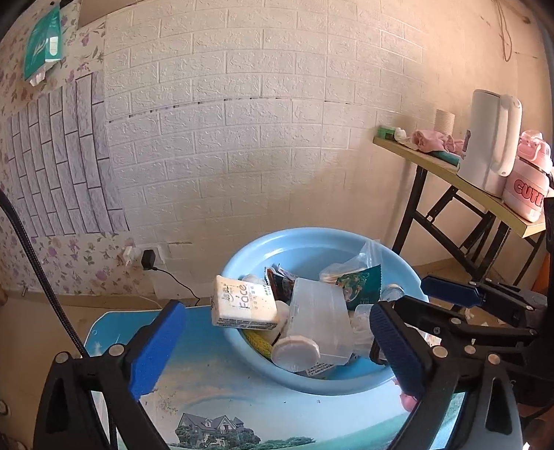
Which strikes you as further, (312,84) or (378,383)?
(312,84)

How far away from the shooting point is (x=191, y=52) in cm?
46.3

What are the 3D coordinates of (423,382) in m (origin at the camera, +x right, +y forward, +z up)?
(0.048, 0.048, -0.050)

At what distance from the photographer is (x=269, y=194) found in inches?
29.11

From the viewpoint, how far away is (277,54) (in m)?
0.512

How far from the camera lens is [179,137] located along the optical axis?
0.589 m

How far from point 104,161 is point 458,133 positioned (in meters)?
1.388

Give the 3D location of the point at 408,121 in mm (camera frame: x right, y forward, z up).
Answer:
(482, 670, 391)

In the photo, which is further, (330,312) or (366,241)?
(366,241)

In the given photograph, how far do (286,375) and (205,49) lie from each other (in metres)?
0.718

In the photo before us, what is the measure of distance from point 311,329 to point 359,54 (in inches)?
29.88

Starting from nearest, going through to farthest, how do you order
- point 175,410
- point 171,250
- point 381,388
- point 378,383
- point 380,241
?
1. point 378,383
2. point 175,410
3. point 381,388
4. point 171,250
5. point 380,241

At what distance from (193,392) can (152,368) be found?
0.209 metres

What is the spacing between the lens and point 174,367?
0.227m

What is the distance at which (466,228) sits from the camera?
3.402 ft

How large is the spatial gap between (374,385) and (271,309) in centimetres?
12.0

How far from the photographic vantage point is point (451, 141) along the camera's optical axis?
51.3cm

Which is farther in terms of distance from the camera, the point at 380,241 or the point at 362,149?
the point at 380,241

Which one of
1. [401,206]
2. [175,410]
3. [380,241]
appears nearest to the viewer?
[175,410]

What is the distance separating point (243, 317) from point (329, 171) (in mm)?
639

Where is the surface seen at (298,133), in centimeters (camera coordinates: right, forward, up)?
(6.6, 65.1, 28.0)

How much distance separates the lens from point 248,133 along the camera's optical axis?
2.053 feet

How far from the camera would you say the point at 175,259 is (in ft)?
2.634
